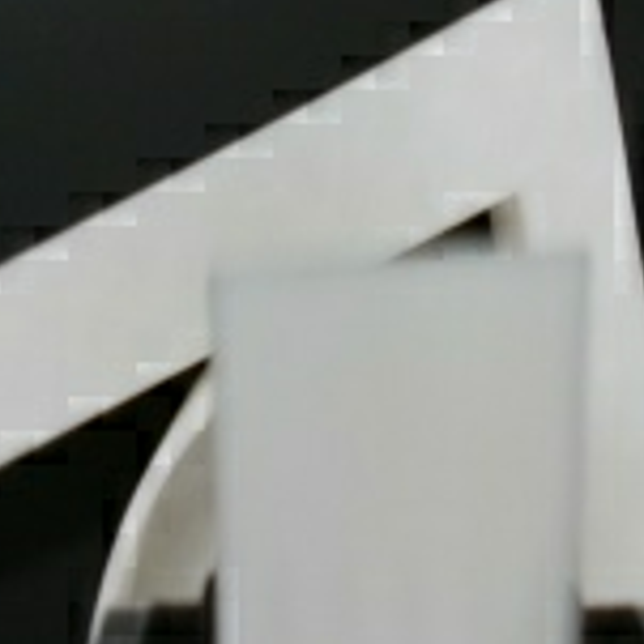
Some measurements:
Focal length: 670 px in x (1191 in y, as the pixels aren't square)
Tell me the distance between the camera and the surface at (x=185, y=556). about 152 mm
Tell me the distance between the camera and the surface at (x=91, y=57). about 156 mm
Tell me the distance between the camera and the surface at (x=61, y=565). about 164 mm
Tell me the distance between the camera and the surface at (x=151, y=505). about 131 mm
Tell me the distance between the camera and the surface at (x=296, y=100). about 155 mm
